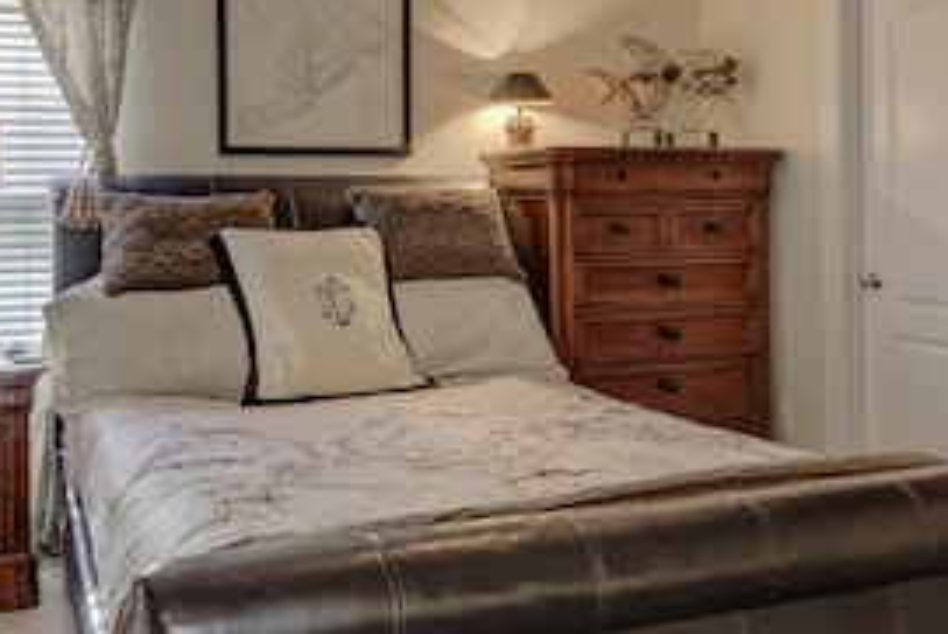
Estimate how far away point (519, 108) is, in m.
4.22
